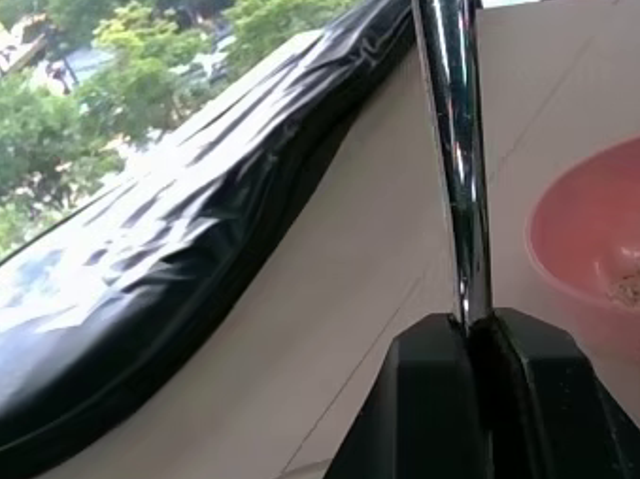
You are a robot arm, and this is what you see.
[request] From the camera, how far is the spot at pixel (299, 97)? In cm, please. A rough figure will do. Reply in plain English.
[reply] The camera is 61 cm from the spot at pixel (299, 97).
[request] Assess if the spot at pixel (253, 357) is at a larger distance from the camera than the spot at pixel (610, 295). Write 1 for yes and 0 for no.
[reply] 1
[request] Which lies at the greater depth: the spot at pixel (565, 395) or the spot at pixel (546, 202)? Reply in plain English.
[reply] Farther: the spot at pixel (546, 202)
